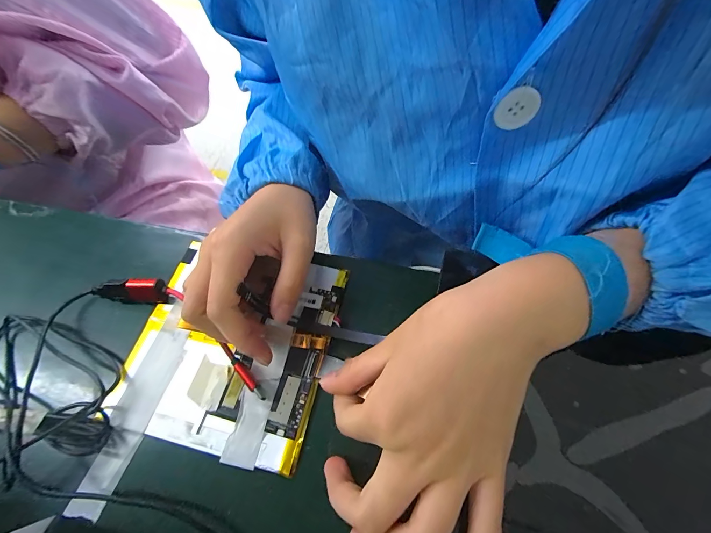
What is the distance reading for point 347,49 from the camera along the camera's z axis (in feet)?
0.54

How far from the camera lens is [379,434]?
13.3cm

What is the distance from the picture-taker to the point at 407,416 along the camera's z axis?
12.9 centimetres

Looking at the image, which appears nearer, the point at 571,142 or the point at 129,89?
the point at 571,142

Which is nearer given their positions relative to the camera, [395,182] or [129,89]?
[395,182]

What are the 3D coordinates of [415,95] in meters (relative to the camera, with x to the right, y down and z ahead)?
(0.031, -0.088, 0.165)

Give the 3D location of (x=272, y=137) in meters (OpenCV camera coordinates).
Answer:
(-0.063, -0.099, 0.245)

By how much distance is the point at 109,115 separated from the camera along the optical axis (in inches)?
13.57

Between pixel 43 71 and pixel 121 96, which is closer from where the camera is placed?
pixel 43 71

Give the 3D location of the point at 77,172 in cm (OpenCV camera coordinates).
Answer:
(-38.8, -13.2, 44.5)

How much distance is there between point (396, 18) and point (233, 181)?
14.8 cm

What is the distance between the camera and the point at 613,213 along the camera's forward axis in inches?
6.27

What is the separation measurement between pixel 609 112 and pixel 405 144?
0.314 feet

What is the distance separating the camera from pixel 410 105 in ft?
0.56

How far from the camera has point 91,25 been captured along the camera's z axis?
0.33 meters

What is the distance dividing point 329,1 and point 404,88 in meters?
0.05

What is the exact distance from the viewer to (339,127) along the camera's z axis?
0.20m

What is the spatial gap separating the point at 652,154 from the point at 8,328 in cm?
38.9

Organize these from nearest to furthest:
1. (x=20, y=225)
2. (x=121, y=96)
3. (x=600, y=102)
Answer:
1. (x=600, y=102)
2. (x=20, y=225)
3. (x=121, y=96)

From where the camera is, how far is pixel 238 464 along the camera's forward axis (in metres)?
0.18

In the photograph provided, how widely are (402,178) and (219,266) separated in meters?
0.12

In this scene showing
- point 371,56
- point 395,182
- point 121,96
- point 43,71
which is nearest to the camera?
point 371,56

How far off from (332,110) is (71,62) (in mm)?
304
